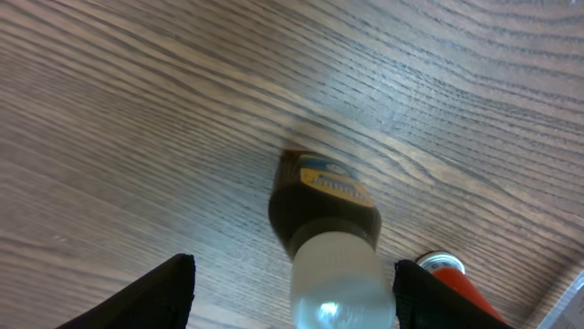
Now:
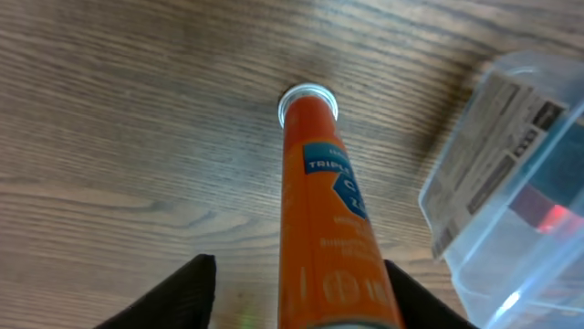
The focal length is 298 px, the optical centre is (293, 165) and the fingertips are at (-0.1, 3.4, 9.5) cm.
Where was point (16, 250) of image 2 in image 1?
out of view
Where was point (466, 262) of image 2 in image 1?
out of view
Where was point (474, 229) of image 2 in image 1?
out of view
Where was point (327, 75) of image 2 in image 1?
[460, 248]
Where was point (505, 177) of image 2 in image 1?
out of view
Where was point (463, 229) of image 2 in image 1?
out of view
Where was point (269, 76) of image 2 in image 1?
[414, 242]
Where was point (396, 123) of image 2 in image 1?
[505, 293]
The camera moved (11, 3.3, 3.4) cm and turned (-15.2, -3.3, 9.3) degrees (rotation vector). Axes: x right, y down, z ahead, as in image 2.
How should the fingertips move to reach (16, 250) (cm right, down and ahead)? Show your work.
In image 1: out of view, so can't triangulate
Depth ≈ 23.6 cm
Right of the camera ≈ -22.2 cm
Down from the camera ≈ 6.8 cm
From the fingertips = (right, down, depth) - fingertips = (-22.2, 6.8, 23.6) - (-0.1, 3.4, 9.5) = (-22.1, 3.4, 14.1) cm
Would closing now pinch that exact spot? no
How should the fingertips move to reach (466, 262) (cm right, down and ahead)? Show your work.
In image 1: out of view, so can't triangulate
Depth ≈ 13.9 cm
Right of the camera ≈ 8.2 cm
Down from the camera ≈ 4.6 cm
From the fingertips = (right, down, depth) - fingertips = (8.2, 4.6, 13.9) - (-0.1, 3.4, 9.5) = (8.3, 1.2, 4.4) cm
Would closing now pinch that exact spot? no
